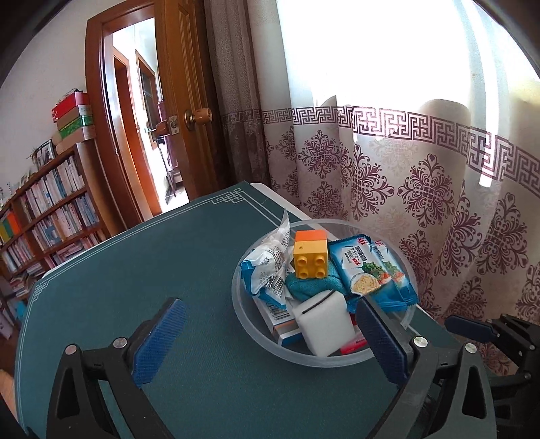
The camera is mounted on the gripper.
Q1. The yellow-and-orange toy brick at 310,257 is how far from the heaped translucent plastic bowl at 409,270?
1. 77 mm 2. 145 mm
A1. 2

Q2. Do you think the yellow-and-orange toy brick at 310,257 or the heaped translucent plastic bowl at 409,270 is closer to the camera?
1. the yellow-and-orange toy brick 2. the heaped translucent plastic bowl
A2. 1

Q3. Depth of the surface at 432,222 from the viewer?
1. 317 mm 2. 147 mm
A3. 1

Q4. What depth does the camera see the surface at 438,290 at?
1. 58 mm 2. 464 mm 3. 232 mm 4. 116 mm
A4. 3

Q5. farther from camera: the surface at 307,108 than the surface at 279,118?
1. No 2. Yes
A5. 1

